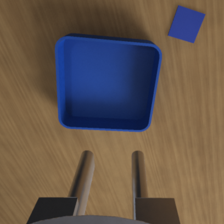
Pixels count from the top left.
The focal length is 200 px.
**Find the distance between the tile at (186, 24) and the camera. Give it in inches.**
around 12.2 in

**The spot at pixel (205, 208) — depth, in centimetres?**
around 53.2 cm

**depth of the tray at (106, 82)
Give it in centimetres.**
around 35.9 cm

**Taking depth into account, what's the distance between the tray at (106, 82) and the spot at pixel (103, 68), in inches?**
around 1.0 in

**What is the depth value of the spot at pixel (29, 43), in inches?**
around 13.0 in

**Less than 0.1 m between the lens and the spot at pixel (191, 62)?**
no

